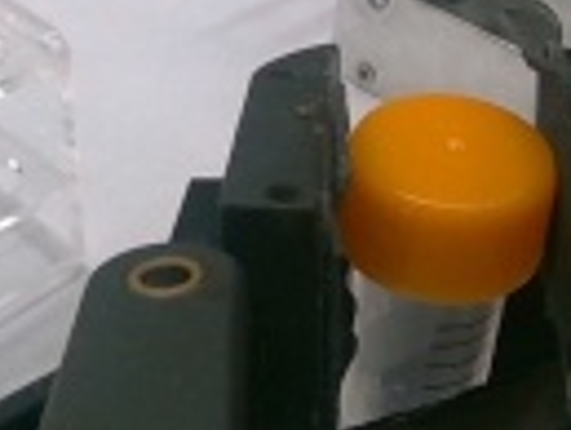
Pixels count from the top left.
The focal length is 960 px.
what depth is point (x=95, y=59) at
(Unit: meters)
0.341 m.

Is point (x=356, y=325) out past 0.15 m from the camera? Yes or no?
No.

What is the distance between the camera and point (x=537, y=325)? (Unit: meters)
0.121 m.

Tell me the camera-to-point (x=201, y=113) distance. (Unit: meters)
0.322 m.

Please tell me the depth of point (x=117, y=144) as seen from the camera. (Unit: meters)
0.309 m.

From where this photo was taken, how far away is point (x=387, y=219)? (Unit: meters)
0.093 m.

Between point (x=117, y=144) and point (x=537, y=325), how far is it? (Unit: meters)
0.209 m.

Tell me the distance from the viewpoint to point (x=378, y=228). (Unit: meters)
0.094 m.

